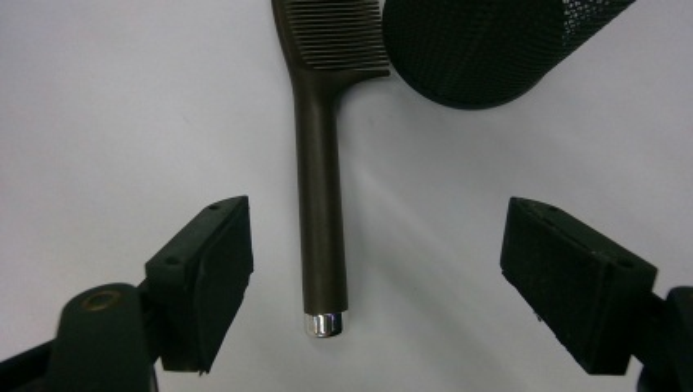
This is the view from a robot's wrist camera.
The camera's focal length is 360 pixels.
Prompt: Which is nearest the camera out of pixel [512, 138] and pixel [571, 219]?
A) pixel [571, 219] B) pixel [512, 138]
Response: A

Prompt: Depth to pixel [326, 226], please.
A) 21.6 centimeters B) 10.1 centimeters C) 14.7 centimeters D) 6.9 centimeters
Response: C

Prompt: How far away from the viewer does pixel [594, 84] sit?
A) 28.0 centimeters B) 9.4 centimeters C) 16.2 centimeters D) 48.4 centimeters
Response: C

Prompt: Give me the depth of pixel [397, 258].
A) 16.2 centimeters B) 29.6 centimeters
Response: A

Prompt: Pixel [634, 105] is how far from the camera?
A) 28.7 centimeters B) 16.0 centimeters
Response: B

Prompt: What's the camera's distance to pixel [255, 342]?
A) 16.4 centimeters B) 7.6 centimeters
Response: A

